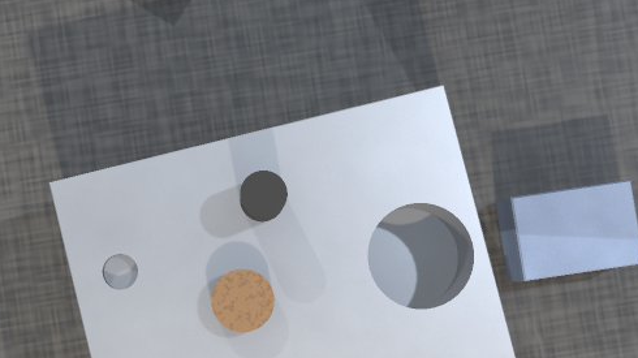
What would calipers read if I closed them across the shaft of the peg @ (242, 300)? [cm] 2.7 centimetres
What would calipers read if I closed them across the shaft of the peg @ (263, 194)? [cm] 2.0 centimetres
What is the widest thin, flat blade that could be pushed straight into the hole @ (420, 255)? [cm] 4.7 centimetres
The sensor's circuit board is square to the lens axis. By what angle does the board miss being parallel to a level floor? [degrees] 9 degrees
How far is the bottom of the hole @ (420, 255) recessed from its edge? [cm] 2.7 centimetres
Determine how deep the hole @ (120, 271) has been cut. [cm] 0.4 centimetres
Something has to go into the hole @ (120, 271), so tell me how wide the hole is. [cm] 1.6 centimetres
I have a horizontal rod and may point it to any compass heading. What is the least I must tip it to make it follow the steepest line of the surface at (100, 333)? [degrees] 0 degrees
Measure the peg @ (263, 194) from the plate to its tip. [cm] 2.3 centimetres
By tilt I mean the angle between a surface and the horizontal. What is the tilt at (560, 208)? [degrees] 0 degrees
